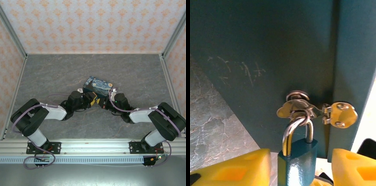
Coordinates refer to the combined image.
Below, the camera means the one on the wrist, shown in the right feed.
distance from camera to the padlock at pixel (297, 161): 3.2 inches
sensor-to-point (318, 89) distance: 2.9 inches
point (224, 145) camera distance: 6.3 inches
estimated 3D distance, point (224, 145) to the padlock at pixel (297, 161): 3.9 inches
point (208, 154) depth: 5.7 inches
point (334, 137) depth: 4.0 inches
